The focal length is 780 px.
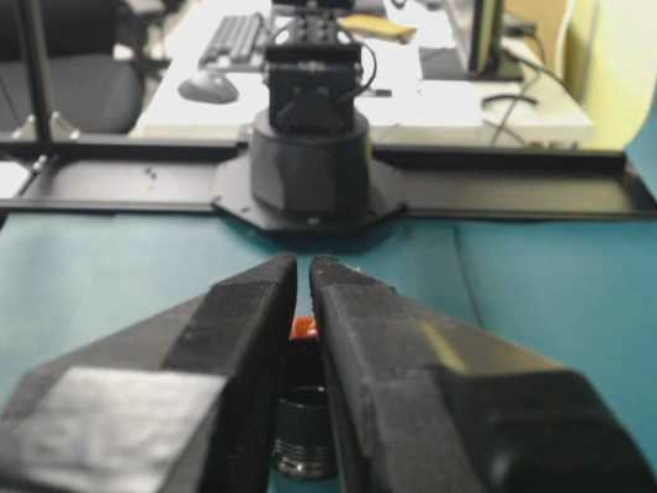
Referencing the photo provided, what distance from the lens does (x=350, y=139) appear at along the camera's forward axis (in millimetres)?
694

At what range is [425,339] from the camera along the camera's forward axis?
79 millimetres

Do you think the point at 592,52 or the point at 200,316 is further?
the point at 592,52

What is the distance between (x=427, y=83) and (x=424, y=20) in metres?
0.440

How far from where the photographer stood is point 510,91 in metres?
1.258

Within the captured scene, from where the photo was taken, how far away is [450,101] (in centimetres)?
120.5

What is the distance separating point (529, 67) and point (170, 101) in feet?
2.035

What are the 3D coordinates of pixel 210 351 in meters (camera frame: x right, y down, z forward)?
(-0.011, 0.010, 0.075)

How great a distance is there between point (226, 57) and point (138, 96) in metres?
0.526

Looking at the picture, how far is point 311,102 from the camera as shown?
654mm

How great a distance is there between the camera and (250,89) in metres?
1.237

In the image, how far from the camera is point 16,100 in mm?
1700

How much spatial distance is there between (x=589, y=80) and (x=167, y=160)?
3.829ft

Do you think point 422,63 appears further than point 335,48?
Yes

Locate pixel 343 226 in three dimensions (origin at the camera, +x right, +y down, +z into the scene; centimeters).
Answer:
(1.4, -1.9, 73.6)

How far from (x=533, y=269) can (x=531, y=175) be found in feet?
0.741

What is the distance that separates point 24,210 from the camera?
2.662ft

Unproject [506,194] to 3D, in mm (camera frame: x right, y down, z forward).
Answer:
(199, -59, 867)

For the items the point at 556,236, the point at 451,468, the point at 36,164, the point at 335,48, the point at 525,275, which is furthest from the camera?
the point at 36,164

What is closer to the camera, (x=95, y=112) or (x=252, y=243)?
(x=252, y=243)

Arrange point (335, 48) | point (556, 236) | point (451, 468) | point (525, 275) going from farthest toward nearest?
point (556, 236) → point (525, 275) → point (335, 48) → point (451, 468)

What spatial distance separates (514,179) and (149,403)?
878mm

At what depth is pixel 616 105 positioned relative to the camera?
1.645 meters
